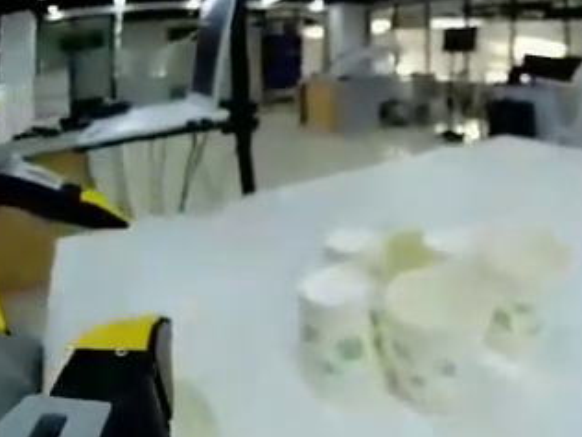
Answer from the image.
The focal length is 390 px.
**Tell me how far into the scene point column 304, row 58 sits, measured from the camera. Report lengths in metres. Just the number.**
5.36

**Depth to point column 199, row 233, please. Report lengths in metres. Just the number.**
0.57

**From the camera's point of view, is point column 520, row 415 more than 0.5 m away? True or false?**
False

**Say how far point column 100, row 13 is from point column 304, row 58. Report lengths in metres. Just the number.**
3.52

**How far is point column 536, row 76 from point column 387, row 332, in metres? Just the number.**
4.93

